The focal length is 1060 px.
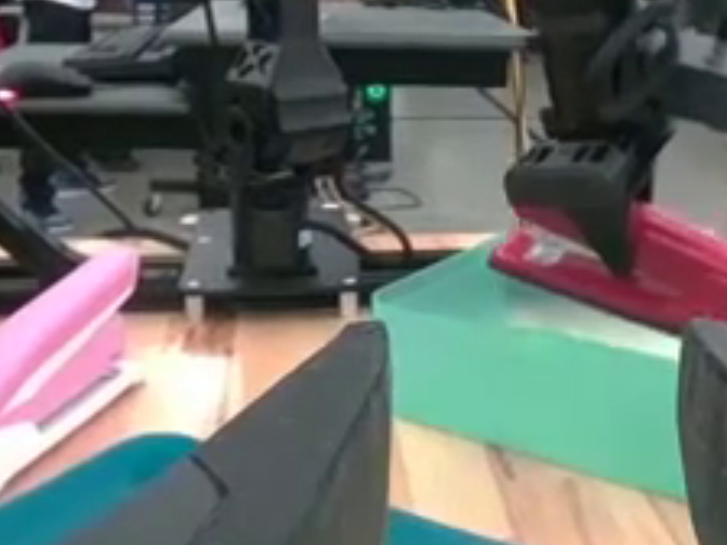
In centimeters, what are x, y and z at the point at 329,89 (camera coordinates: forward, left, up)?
(72.8, 2.2, 12.9)

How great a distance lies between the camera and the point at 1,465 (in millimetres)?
516

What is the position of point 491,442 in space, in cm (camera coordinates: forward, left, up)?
(56.7, -7.0, -9.0)

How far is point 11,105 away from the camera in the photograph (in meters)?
1.20

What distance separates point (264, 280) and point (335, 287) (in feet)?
0.17

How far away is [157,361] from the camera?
2.218ft

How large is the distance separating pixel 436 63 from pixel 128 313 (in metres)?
0.60

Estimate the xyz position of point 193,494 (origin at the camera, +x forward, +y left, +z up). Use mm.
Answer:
(70, 11, -14)

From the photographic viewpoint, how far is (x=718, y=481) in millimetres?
91

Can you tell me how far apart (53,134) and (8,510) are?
0.90m

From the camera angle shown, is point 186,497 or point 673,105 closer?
point 186,497

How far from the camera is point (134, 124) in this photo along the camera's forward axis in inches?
48.23

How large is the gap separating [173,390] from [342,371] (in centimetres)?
55.7

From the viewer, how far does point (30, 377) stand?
0.54m

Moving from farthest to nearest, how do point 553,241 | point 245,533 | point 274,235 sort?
point 274,235
point 553,241
point 245,533

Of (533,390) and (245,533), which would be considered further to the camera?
(533,390)

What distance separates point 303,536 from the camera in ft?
0.21

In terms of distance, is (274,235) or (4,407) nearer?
(4,407)

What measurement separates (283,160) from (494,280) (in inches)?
6.59

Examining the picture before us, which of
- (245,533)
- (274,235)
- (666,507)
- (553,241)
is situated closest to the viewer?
(245,533)

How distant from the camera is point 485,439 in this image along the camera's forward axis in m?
0.57

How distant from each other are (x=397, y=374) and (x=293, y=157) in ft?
0.67

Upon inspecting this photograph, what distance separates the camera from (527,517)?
0.50 m
